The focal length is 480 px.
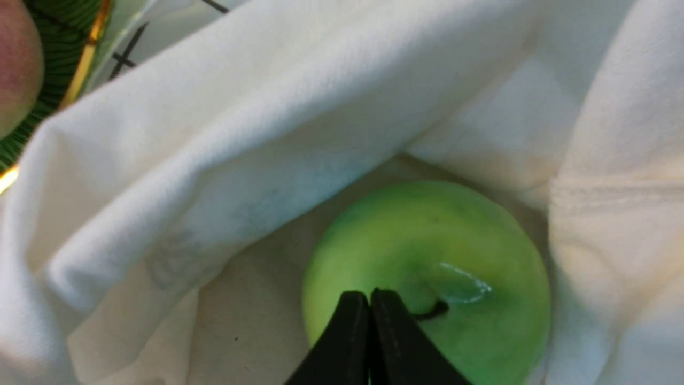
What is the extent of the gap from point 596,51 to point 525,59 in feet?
0.060

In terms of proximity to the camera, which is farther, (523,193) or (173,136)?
(523,193)

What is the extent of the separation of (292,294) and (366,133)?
6.4 cm

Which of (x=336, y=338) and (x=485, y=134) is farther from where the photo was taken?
(x=485, y=134)

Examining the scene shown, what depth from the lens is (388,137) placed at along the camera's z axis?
142 millimetres

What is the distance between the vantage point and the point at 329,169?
141 mm

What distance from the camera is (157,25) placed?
16.0 cm

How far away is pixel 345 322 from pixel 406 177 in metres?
0.086

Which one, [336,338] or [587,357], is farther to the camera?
[587,357]

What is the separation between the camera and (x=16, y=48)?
142 mm

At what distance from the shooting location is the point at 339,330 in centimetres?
8.7

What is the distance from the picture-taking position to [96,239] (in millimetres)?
99

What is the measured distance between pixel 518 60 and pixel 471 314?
0.239 ft

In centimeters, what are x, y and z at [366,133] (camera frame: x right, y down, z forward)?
(0.7, -1.8, 13.6)

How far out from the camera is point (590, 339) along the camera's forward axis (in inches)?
6.04

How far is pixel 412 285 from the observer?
12.2 cm

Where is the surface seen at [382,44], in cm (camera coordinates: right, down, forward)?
(0.9, -3.3, 10.3)

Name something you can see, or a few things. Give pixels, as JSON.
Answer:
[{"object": "short dark stem", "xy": [440, 309]}]
